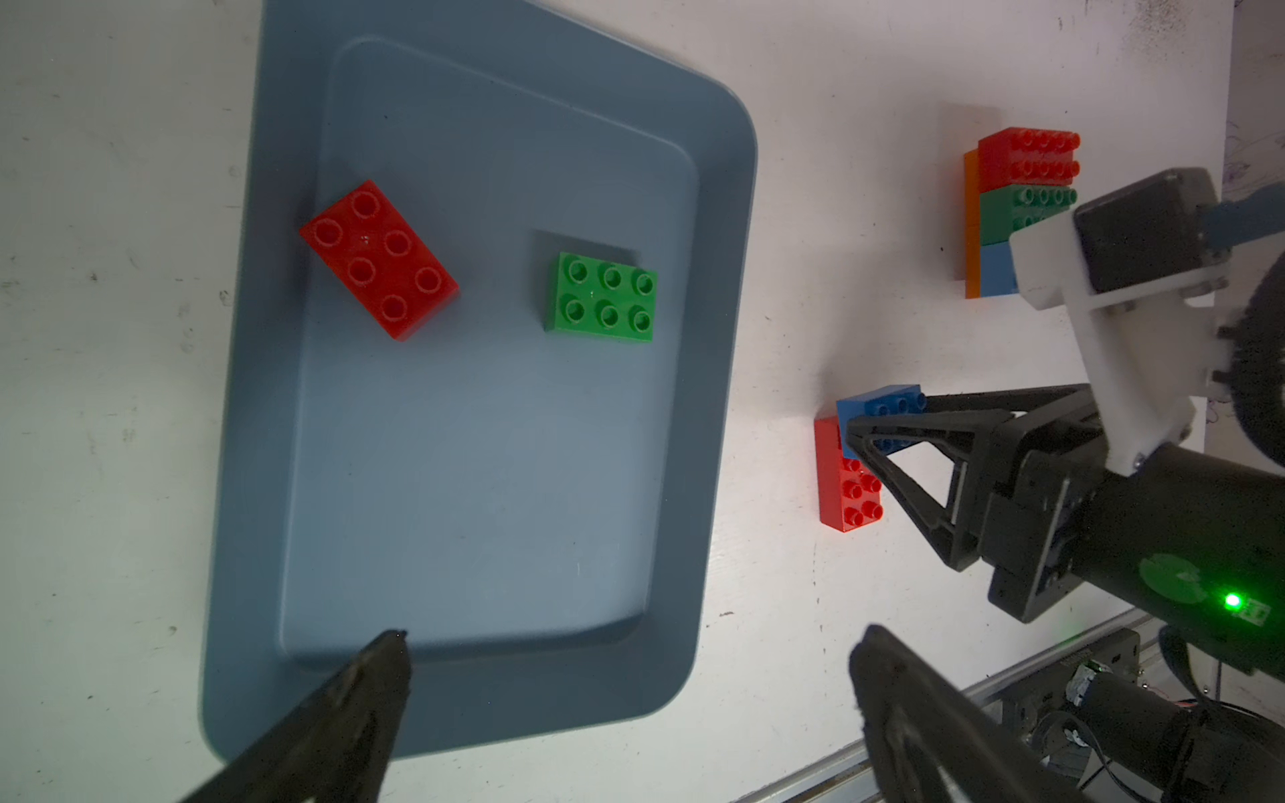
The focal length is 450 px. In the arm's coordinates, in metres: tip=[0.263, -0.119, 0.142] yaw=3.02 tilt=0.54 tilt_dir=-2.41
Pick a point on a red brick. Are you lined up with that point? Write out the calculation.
Red brick: at (379, 259)
Going straight down, the gripper lands at: (534, 487)
Offset right in the picture ~ -0.060 m
Offset up in the picture ~ 0.093 m
Picture right, in the arm's axes = (cos(yaw), sin(yaw)) = (cos(3.02), sin(3.02)) = (-0.993, 0.121)
Picture up, in the arm's axes = (-sin(yaw), cos(yaw)) = (-0.121, -0.993)
Move = offset right * picture right + offset up * picture up = -0.060 * (-0.993, 0.121) + 0.093 * (-0.121, -0.993) = (0.048, -0.100) m
New position = tip + move = (0.263, -0.119) + (0.048, -0.100) = (0.311, -0.219) m
Length of the move = sqrt(0.048**2 + (-0.100)**2) = 0.111 m
Lined up (within 0.02 m)? 0.111 >= 0.02, so no
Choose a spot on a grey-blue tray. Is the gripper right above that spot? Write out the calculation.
Grey-blue tray: at (486, 486)
Going straight down, the gripper lands at: (534, 487)
Offset right in the picture ~ -0.022 m
Offset up in the picture ~ 0.002 m
Picture right, in the arm's axes = (cos(yaw), sin(yaw)) = (cos(3.02), sin(3.02)) = (-0.993, 0.121)
Picture up, in the arm's axes = (-sin(yaw), cos(yaw)) = (-0.121, -0.993)
Move = offset right * picture right + offset up * picture up = -0.022 * (-0.993, 0.121) + 0.002 * (-0.121, -0.993) = (0.022, -0.005) m
New position = tip + move = (0.263, -0.119) + (0.022, -0.005) = (0.285, -0.124) m
Length of the move = sqrt(0.022**2 + (-0.005)**2) = 0.023 m
Lined up (within 0.02 m)? 0.023 >= 0.02, so no
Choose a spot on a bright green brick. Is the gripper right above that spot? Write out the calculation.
Bright green brick: at (604, 299)
Going straight down, the gripper lands at: (534, 487)
Offset right in the picture ~ 0.029 m
Offset up in the picture ~ 0.083 m
Picture right, in the arm's axes = (cos(yaw), sin(yaw)) = (cos(3.02), sin(3.02)) = (-0.993, 0.121)
Picture up, in the arm's axes = (-sin(yaw), cos(yaw)) = (-0.121, -0.993)
Move = offset right * picture right + offset up * picture up = 0.029 * (-0.993, 0.121) + 0.083 * (-0.121, -0.993) = (-0.039, -0.079) m
New position = tip + move = (0.263, -0.119) + (-0.039, -0.079) = (0.224, -0.198) m
Length of the move = sqrt((-0.039)**2 + (-0.079)**2) = 0.088 m
Lined up (within 0.02 m)? 0.088 >= 0.02, so no
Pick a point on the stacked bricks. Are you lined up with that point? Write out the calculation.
Stacked bricks: at (1008, 215)
Going straight down, the gripper lands at: (534, 487)
Offset right in the picture ~ 0.295 m
Offset up in the picture ~ 0.142 m
Picture right, in the arm's axes = (cos(yaw), sin(yaw)) = (cos(3.02), sin(3.02)) = (-0.993, 0.121)
Picture up, in the arm's axes = (-sin(yaw), cos(yaw)) = (-0.121, -0.993)
Move = offset right * picture right + offset up * picture up = 0.295 * (-0.993, 0.121) + 0.142 * (-0.121, -0.993) = (-0.310, -0.105) m
New position = tip + move = (0.263, -0.119) + (-0.310, -0.105) = (-0.047, -0.224) m
Length of the move = sqrt((-0.310)**2 + (-0.105)**2) = 0.327 m
Lined up (within 0.02 m)? 0.327 >= 0.02, so no
